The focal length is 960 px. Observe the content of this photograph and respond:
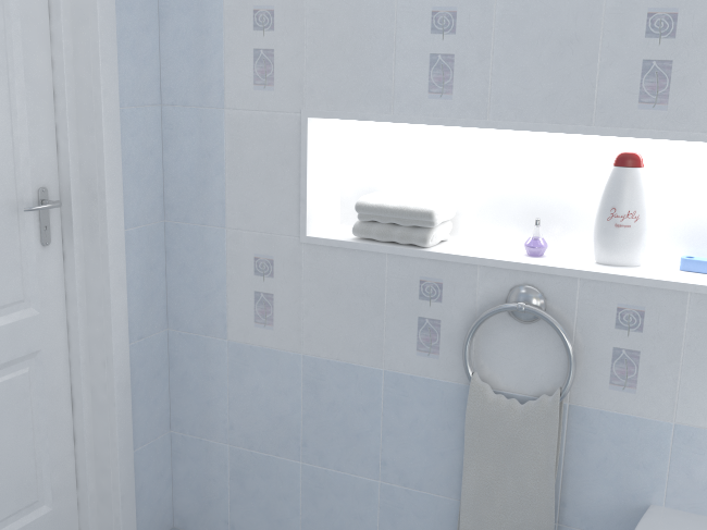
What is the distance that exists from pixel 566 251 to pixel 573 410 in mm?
413

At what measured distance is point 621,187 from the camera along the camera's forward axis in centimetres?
231

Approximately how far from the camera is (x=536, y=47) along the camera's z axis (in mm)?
2262

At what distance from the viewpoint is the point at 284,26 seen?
254 centimetres

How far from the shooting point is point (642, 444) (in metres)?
2.32

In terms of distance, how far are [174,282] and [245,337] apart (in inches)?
11.1

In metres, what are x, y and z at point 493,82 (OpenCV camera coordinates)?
(0.33, -0.43, 2.32)

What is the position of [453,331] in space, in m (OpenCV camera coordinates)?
(0.26, 0.17, 2.49)

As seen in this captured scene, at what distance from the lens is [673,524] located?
224 centimetres

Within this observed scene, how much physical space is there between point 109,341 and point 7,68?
769 mm

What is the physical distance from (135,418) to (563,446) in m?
1.24

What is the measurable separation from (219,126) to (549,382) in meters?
1.13

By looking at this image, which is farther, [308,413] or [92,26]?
[308,413]

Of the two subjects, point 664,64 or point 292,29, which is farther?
point 292,29

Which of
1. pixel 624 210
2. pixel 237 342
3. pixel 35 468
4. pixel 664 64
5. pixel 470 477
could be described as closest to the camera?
pixel 664 64

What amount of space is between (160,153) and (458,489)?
126cm

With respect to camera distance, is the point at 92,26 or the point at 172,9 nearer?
the point at 92,26

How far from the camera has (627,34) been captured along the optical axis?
2168 mm

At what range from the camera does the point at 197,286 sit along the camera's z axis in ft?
9.30

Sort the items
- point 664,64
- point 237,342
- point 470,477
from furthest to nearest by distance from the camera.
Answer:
1. point 237,342
2. point 470,477
3. point 664,64

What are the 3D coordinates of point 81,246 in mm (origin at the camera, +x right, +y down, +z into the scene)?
(-745, -50, 2634)

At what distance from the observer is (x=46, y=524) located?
8.82 feet

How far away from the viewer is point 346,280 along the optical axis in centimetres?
260
